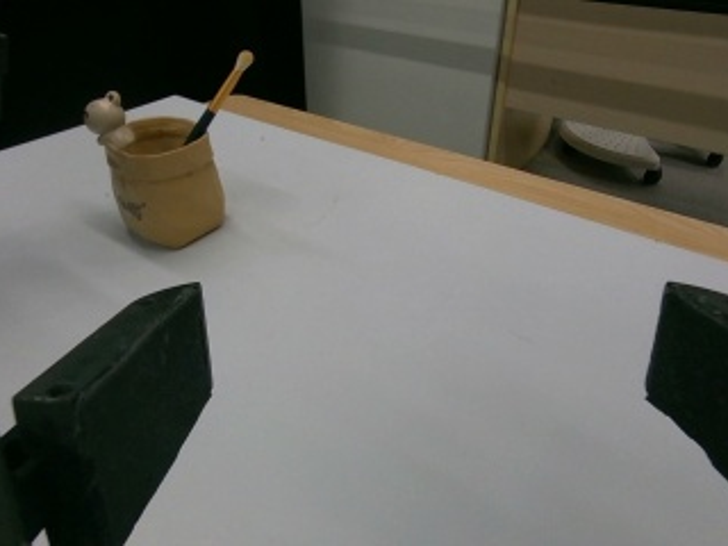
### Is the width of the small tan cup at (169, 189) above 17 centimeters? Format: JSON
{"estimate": false}

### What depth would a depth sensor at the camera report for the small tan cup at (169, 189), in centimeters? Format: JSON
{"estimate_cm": 34.9}

